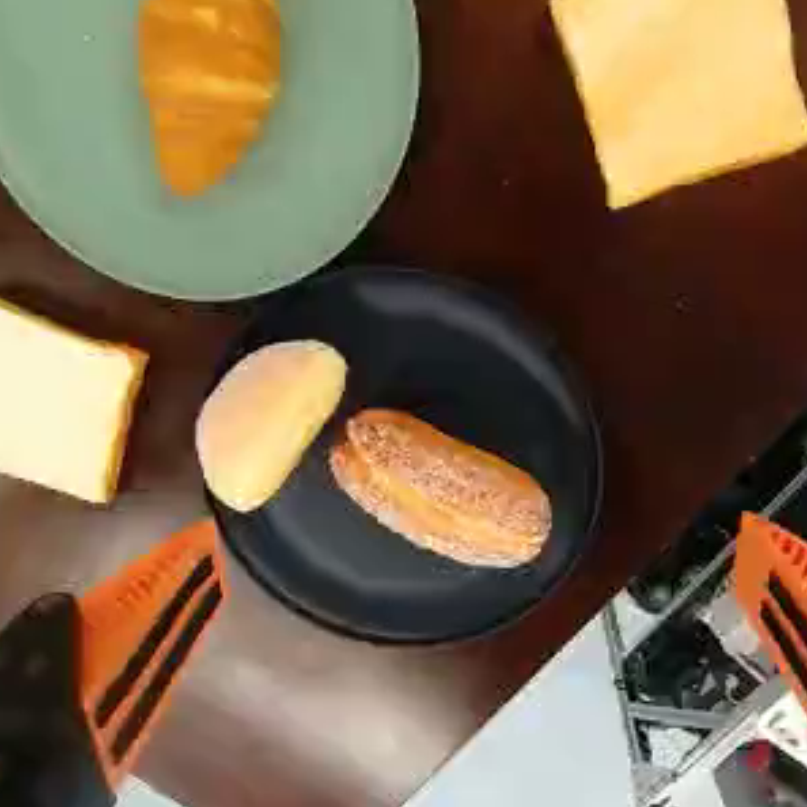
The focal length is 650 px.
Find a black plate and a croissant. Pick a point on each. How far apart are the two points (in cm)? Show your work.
Black plate: pixel (433, 346), depth ≈ 39.6 cm
Croissant: pixel (210, 14), depth ≈ 32.0 cm
Difference in the image plane ≈ 19.0 cm
Depth difference = 39.6 − 32.0 = 7.6 cm
Distance = √(difference in the image plane² + depth difference²) = √(19.0² + 7.6²) = 20.5 cm
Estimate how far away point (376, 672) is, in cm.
48.2
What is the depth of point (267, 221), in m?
0.377
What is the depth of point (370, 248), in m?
0.387
